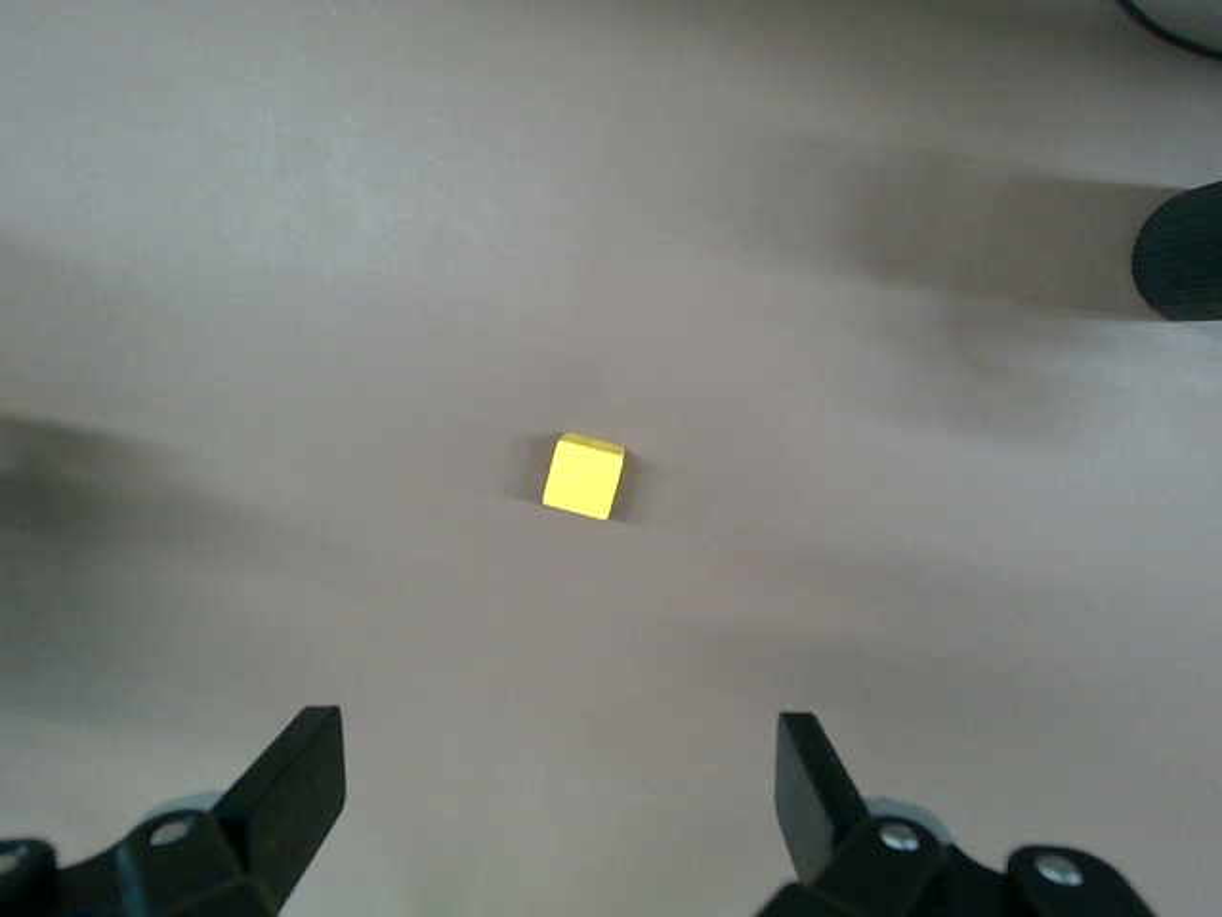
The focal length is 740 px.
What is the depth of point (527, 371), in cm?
57.6
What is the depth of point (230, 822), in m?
0.114
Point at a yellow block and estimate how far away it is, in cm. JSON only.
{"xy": [587, 467], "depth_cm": 53.7}
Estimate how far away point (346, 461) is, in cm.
59.4
